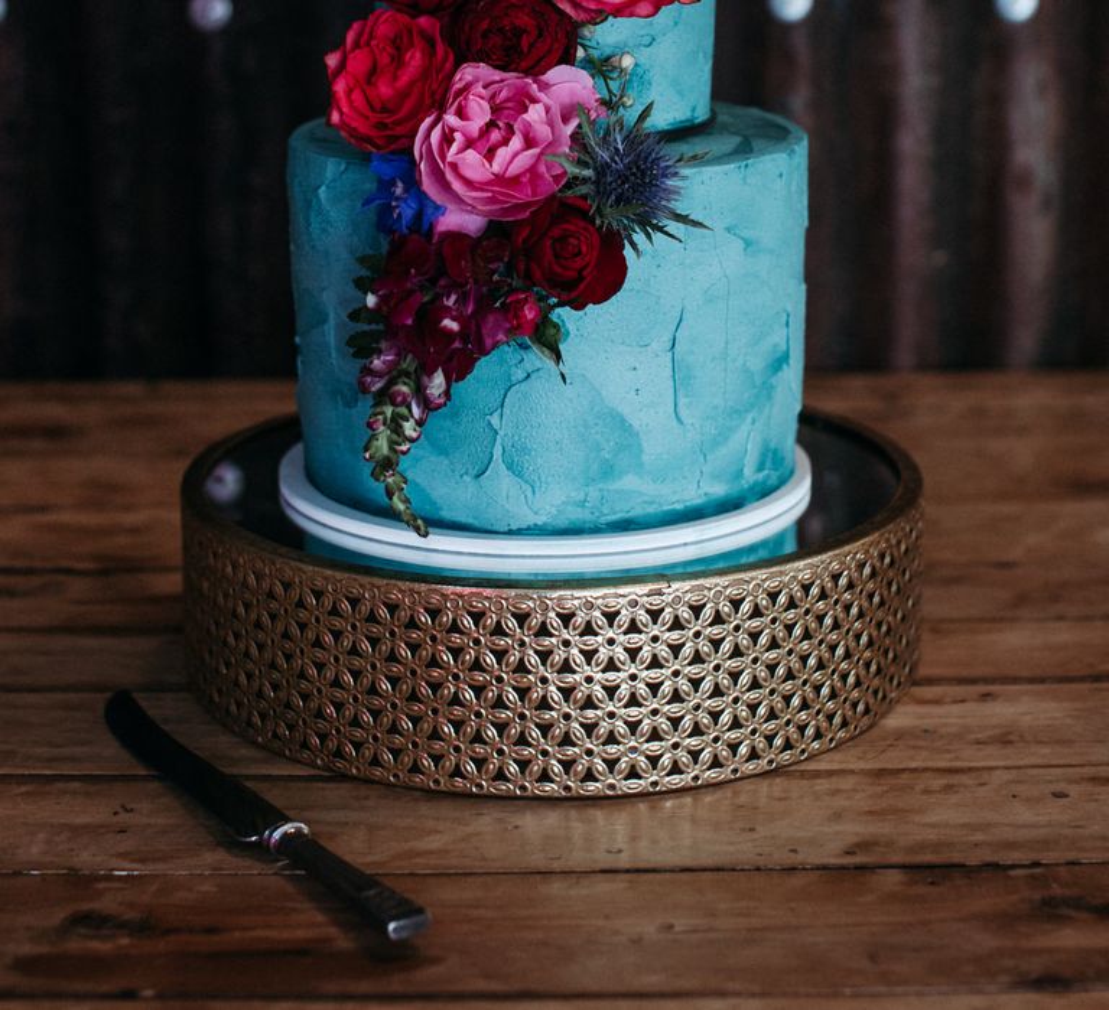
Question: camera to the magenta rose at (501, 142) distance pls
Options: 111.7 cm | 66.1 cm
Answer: 111.7 cm

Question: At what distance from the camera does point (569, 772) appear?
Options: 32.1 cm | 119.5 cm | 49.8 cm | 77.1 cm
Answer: 119.5 cm

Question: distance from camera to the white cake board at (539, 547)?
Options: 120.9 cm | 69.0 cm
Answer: 120.9 cm

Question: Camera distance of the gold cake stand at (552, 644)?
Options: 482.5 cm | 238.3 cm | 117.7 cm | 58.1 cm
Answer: 117.7 cm

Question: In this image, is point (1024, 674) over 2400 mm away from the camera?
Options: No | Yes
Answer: No

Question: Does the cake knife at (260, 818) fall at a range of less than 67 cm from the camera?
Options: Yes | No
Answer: No

